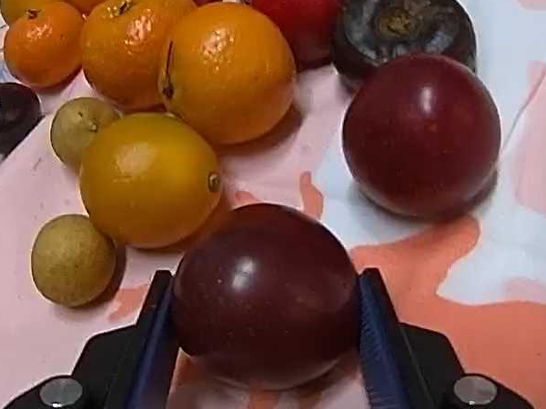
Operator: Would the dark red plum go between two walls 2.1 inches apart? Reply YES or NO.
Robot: YES
